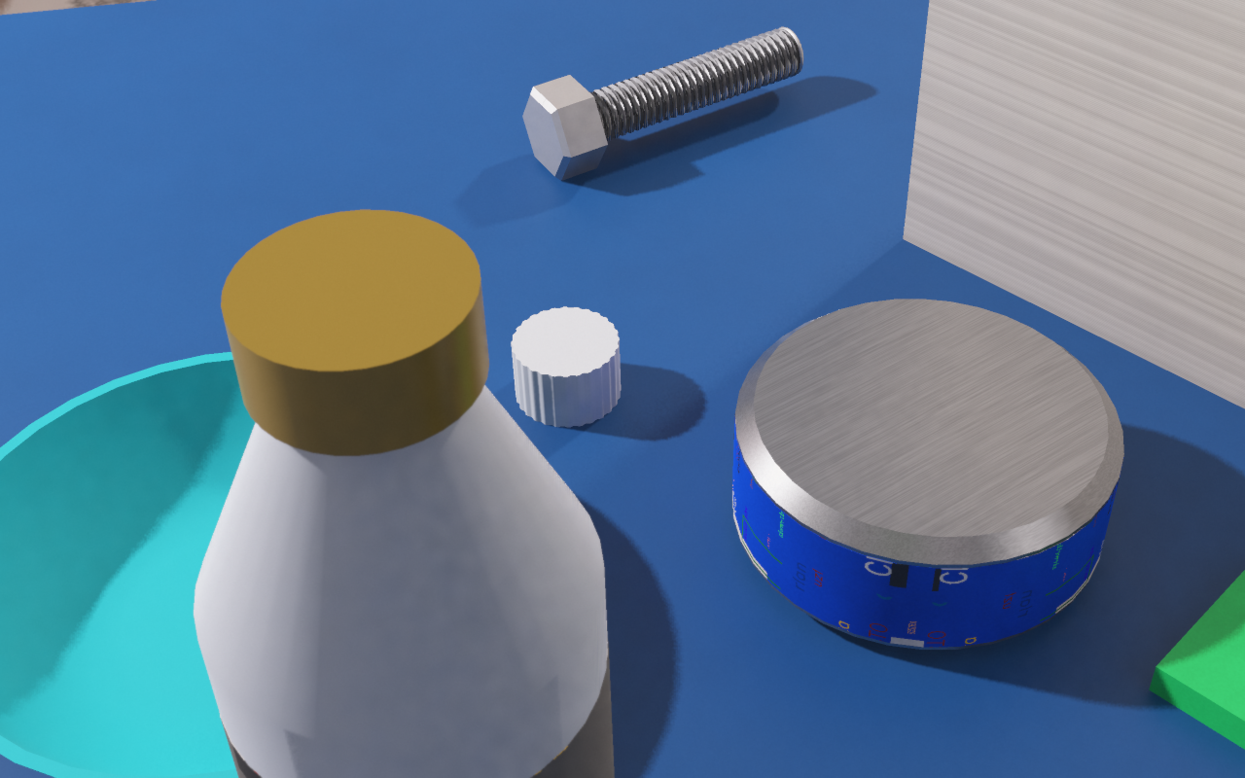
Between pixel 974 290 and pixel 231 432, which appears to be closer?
pixel 231 432

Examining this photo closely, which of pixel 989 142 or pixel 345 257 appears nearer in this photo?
pixel 345 257

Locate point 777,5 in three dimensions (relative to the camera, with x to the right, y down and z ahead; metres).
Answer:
(0.053, -0.131, 0.571)

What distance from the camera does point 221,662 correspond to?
214 millimetres

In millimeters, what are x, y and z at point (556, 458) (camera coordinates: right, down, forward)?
(-16, 17, 408)

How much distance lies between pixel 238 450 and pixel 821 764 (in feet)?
0.515

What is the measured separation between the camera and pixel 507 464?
0.208 m

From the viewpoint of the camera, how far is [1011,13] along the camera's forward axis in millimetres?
405

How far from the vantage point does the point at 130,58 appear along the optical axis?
0.554 meters

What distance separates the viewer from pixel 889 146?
0.506 metres

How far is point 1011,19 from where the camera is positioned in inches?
15.99

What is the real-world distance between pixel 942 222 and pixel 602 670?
25.6cm

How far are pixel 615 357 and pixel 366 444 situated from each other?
0.735ft

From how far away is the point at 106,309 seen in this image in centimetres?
45.6

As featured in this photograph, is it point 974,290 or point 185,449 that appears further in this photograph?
point 974,290

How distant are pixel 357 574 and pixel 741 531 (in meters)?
0.187

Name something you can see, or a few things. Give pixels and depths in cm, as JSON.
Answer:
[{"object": "can", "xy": [924, 473], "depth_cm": 35.2}, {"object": "bottle", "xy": [393, 530], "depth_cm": 19.8}]

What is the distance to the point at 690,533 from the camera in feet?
1.275
